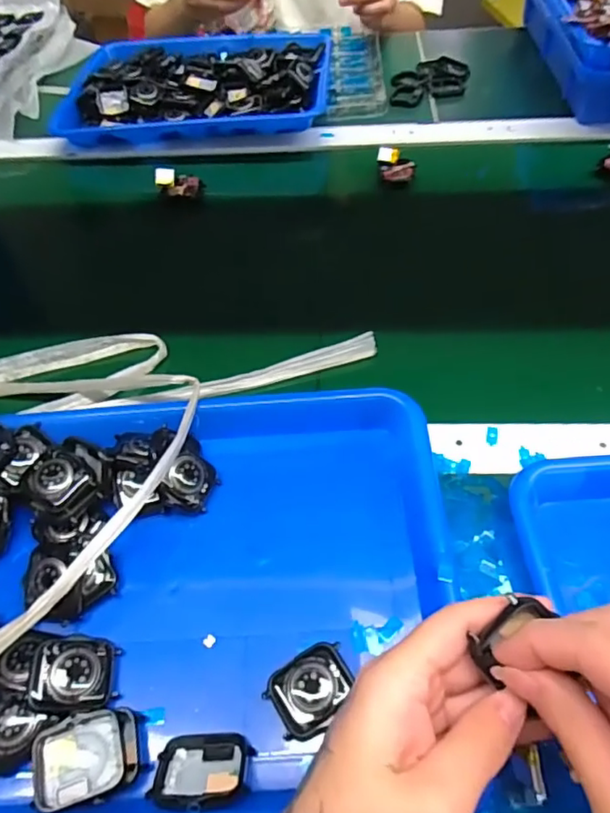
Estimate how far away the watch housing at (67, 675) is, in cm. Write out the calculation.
Opposite edges: (29, 676), (116, 676)
Real size ≈ 4.8 cm
Apparent size = 116 - 29 = 87 px
Focal length ≈ 560 px
Depth = focal length * real size / apparent size = 560 * 4.8 / 87 = 30.9 cm
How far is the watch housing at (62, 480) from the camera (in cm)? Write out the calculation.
Opposite edges: (26, 484), (97, 484)
Real size ≈ 4.6 cm
Apparent size = 97 - 26 = 71 px
Depth = focal length * real size / apparent size = 560 * 4.6 / 71 = 36.3 cm
